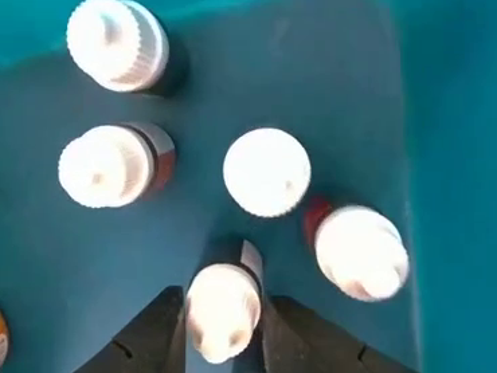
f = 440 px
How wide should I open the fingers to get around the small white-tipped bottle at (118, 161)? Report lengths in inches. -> 0.7in.
